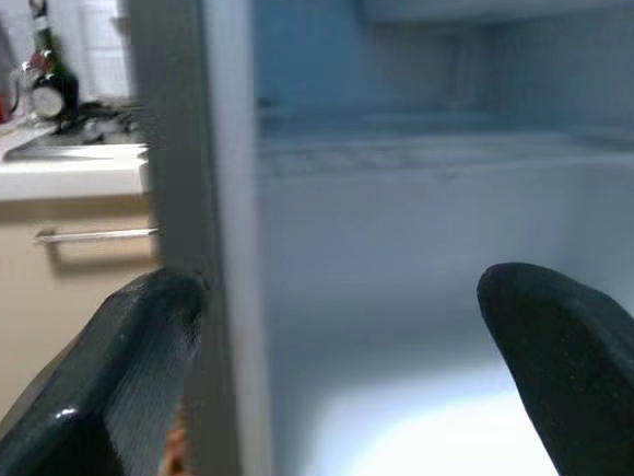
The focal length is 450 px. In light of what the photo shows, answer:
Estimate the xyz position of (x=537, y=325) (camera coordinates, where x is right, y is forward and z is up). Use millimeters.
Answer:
(40, 81, -16)

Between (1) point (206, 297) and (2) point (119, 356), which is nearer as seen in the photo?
(2) point (119, 356)

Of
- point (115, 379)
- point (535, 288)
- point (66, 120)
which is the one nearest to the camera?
point (115, 379)

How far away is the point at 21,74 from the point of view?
860mm

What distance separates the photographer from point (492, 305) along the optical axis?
98mm

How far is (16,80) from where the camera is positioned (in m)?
0.86

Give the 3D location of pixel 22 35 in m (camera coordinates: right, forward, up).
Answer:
(-0.569, 0.849, 0.391)

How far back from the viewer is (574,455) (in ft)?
0.24

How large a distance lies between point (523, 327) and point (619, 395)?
0.02 meters

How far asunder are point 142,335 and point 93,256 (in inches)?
24.50

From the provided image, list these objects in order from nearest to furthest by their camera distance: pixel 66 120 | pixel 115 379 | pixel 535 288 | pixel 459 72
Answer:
pixel 115 379 < pixel 535 288 < pixel 459 72 < pixel 66 120

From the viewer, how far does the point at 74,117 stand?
81.5 centimetres

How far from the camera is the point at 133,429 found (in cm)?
6.6

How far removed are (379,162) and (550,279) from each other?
21.9 cm

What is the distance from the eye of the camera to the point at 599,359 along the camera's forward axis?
0.07 m

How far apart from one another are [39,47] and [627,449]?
1.03m

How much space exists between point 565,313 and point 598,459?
22 mm

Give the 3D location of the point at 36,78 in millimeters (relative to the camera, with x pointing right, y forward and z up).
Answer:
(-519, 814, 296)

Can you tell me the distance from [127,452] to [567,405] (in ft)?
0.23

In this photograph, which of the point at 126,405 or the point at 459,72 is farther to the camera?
the point at 459,72

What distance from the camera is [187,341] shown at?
0.297ft

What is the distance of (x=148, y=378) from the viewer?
7.0 centimetres

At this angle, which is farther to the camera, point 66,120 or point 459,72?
point 66,120
